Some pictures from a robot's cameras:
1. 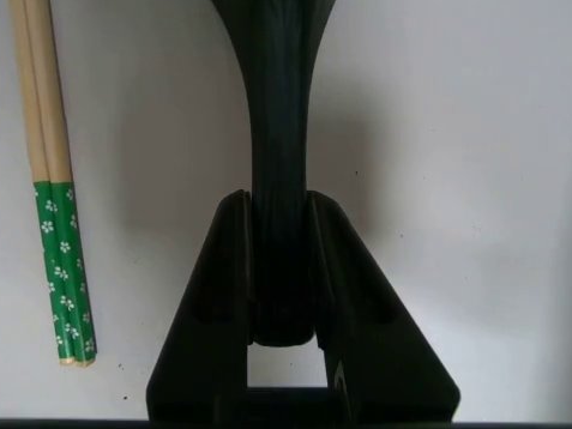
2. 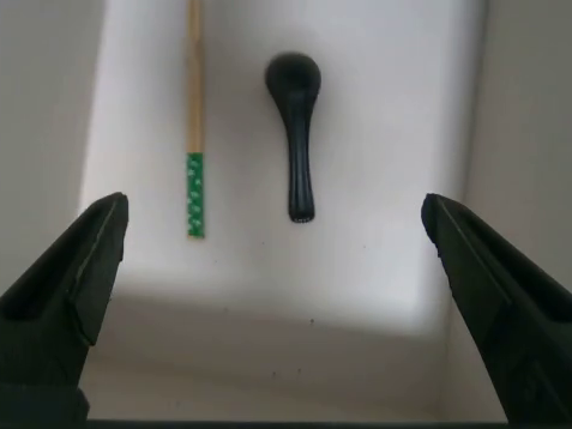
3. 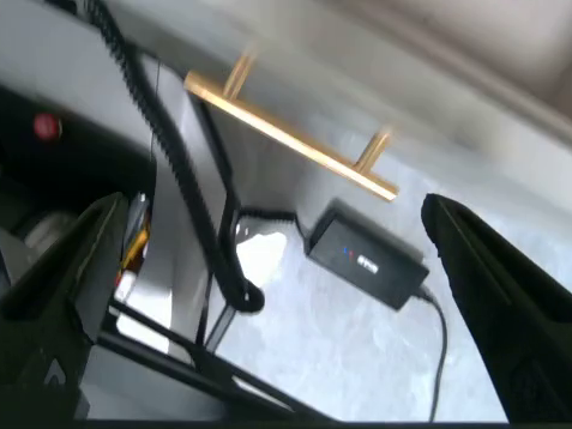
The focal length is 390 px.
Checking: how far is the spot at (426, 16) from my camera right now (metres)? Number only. 0.294
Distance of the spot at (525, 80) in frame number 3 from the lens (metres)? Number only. 0.309
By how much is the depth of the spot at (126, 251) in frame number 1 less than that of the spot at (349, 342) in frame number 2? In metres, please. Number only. 0.177
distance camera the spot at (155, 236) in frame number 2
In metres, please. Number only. 0.338
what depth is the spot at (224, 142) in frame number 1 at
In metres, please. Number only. 0.154
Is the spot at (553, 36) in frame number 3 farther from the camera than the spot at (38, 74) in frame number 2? Yes
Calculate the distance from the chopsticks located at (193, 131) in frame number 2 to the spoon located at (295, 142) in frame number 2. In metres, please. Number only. 0.090
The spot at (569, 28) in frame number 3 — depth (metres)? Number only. 0.296
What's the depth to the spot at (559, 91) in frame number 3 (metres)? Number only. 0.295
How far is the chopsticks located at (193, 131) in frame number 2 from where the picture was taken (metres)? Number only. 0.338
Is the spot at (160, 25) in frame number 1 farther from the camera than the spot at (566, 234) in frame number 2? No
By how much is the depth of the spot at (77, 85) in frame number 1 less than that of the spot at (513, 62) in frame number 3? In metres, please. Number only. 0.157
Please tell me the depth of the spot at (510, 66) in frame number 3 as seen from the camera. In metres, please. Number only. 0.306
